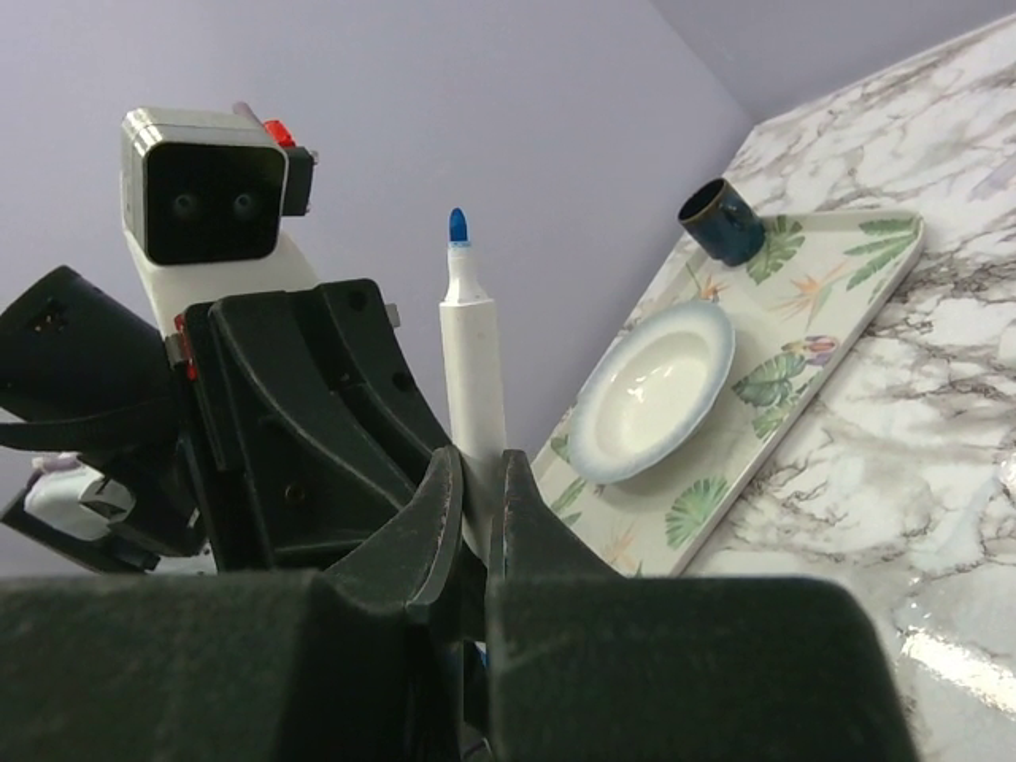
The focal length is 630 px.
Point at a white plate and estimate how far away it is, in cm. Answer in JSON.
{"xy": [654, 394], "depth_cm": 63.5}
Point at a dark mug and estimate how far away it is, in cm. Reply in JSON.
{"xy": [723, 219], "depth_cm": 64.5}
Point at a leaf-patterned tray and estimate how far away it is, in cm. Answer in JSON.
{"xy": [826, 357], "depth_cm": 49.7}
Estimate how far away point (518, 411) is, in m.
0.837
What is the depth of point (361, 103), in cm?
72.9
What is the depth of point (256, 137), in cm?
19.0
